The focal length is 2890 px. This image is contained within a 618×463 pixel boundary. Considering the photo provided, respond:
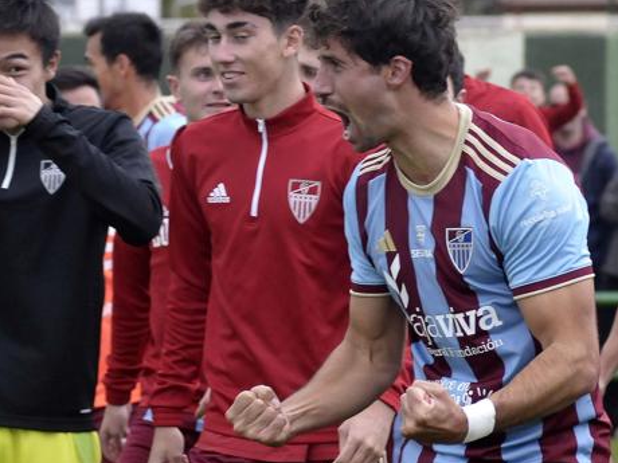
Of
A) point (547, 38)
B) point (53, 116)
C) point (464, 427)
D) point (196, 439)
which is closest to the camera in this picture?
point (464, 427)

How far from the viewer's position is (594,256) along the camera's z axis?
22.3 m

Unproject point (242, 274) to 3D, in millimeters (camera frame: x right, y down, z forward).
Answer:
(-218, 141, 9496)

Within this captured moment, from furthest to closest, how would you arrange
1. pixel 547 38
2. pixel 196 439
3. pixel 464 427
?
pixel 547 38 > pixel 196 439 > pixel 464 427

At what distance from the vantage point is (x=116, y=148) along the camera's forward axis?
9738 mm

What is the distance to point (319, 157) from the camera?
9.50 meters

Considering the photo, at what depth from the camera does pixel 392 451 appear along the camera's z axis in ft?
35.1

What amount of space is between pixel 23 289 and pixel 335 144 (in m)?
1.14

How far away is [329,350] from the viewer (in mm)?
9426

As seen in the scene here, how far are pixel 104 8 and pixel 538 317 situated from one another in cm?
2604

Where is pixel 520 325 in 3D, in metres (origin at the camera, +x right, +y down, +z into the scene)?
(0.55, 0.25, 7.57)

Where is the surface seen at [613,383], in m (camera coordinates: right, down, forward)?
(2.21, 1.10, 21.01)

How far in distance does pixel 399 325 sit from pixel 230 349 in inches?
53.9

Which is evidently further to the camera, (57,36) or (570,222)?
(57,36)

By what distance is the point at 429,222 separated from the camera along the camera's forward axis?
7.65m

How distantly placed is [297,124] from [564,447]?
2385 mm

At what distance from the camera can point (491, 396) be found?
725 centimetres

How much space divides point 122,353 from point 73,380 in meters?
2.07

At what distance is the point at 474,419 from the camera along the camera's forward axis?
23.2 ft

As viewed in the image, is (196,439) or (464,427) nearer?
(464,427)

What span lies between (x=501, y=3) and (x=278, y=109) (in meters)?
50.0

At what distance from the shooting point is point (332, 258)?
941 cm

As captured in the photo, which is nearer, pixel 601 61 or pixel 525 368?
pixel 525 368
